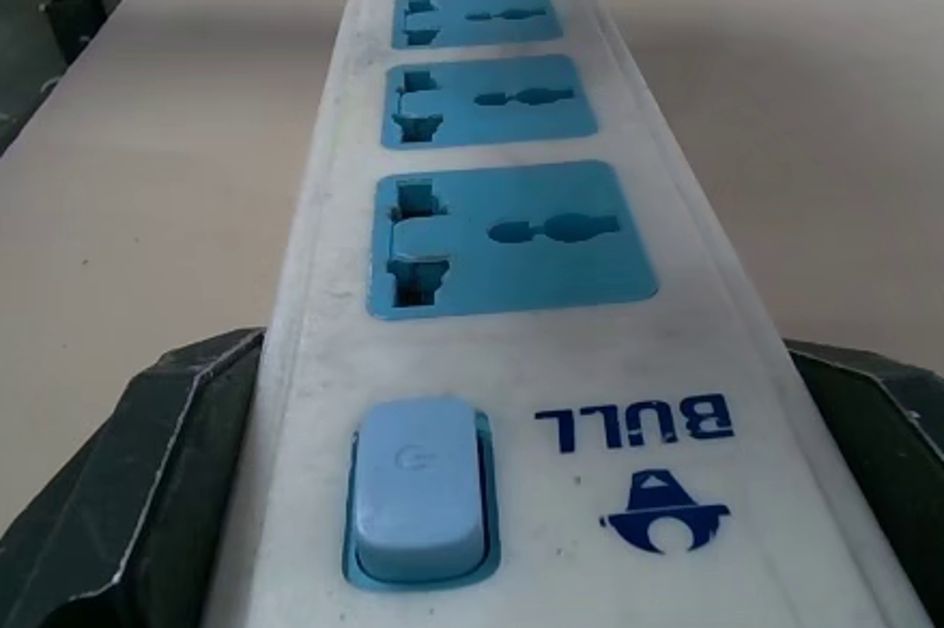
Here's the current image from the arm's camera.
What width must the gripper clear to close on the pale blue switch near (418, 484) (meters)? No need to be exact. 0.01m.
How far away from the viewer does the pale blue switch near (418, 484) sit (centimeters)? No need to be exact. 7cm.
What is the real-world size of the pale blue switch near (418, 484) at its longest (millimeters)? 16mm.
